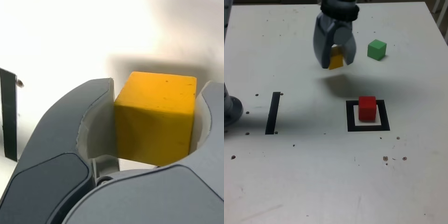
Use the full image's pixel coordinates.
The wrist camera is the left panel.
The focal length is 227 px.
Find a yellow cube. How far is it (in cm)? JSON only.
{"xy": [157, 118], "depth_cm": 10.6}
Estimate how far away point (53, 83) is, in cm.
22.4
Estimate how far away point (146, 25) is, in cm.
16.9
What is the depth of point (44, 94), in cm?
23.5
